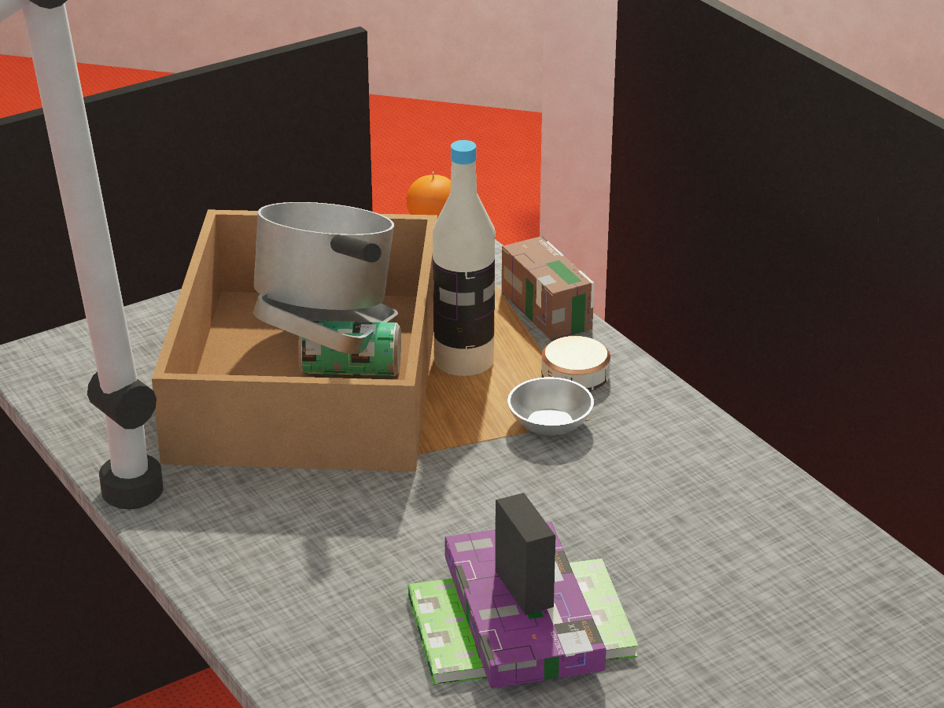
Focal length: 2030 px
Measure how far the pot located at x=322, y=256 and the can located at x=577, y=361 are from each other. [meters]
Answer:
0.34 metres
What is the depth value of the spot at pixel x=442, y=216 (meters)?
Answer:
2.44 metres
Give the depth of the pot located at x=322, y=256 relative to the camera. [meters]
Answer:
2.45 metres
Tell me the distance between the camera and the bottle located at x=463, y=273. [meters]
Answer:
2.45 metres
Distance of the spot at pixel x=453, y=647 relative to the bottle located at x=463, y=273 (meters)?
Answer:
0.54 metres
Is it more than 3.1 metres from the camera to the box located at x=525, y=553?
Answer:
No
What is the depth value of the spot at pixel x=524, y=312 (meters)?
Answer:
2.66 metres
